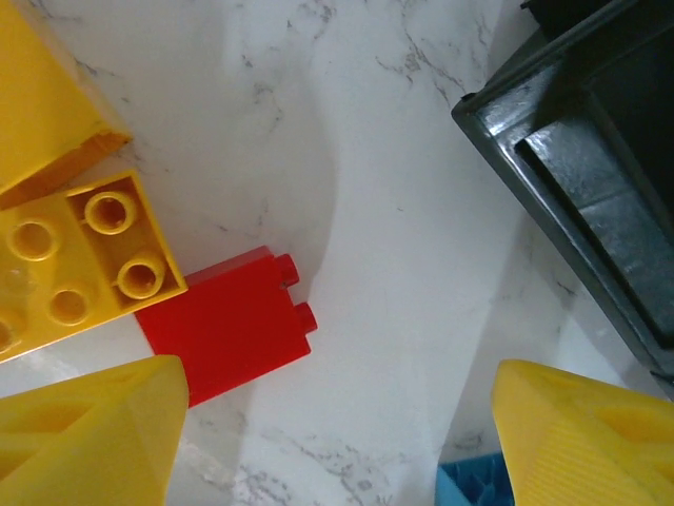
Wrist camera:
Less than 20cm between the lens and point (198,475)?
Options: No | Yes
Yes
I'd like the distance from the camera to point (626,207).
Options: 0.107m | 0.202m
0.107m
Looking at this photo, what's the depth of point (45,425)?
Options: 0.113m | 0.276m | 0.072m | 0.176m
0.072m
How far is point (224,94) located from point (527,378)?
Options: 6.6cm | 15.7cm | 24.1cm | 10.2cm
10.2cm
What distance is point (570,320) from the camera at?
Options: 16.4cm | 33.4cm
16.4cm
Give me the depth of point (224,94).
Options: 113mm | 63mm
113mm
